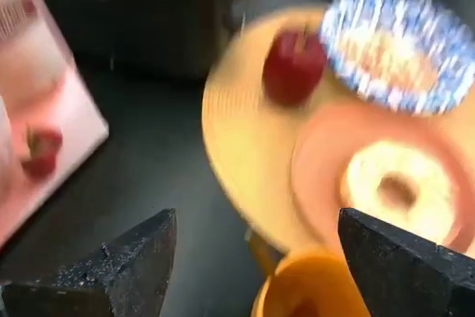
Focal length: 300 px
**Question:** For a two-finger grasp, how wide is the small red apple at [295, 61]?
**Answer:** approx. 6 centimetres

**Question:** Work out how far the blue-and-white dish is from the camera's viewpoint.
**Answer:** approx. 39 centimetres

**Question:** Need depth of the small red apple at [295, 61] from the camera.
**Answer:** approx. 28 centimetres

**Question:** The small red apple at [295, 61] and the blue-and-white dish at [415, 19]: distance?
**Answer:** approx. 23 centimetres

